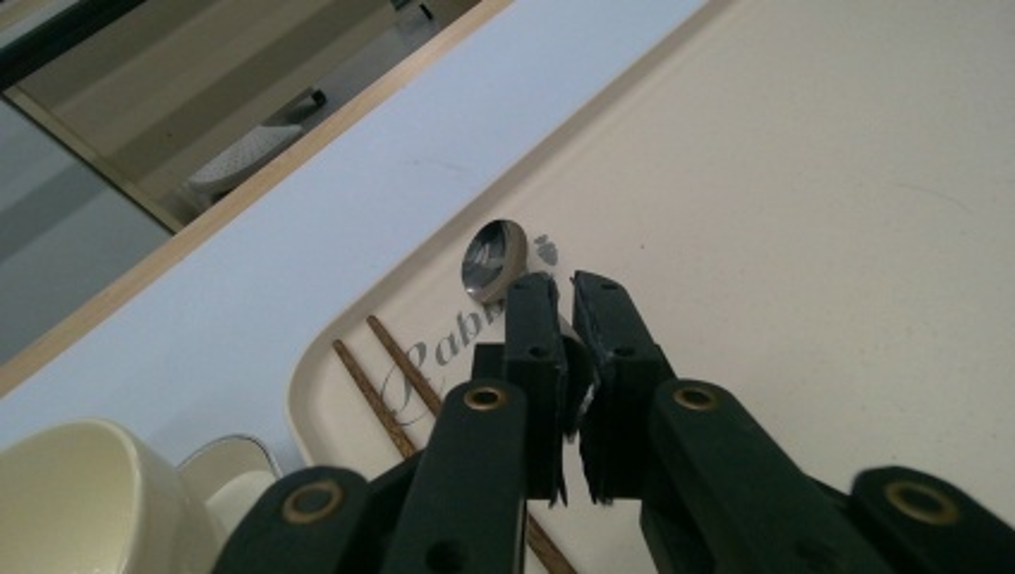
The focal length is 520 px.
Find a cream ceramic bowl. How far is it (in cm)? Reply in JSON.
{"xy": [65, 496], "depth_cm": 17.4}
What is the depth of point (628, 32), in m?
0.317
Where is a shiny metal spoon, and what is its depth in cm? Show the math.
Position in the image: (496, 261)
Edges: (467, 292), (520, 227)
Apparent size = √((520 − 467)² + (292 − 227)²) = 84 px
Real size ≈ 3.5 cm
Distance from the camera = focal length × real size / apparent size = 520 × 3.5 / 84 = 21.7 cm
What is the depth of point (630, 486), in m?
0.080
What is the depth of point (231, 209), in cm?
40.8
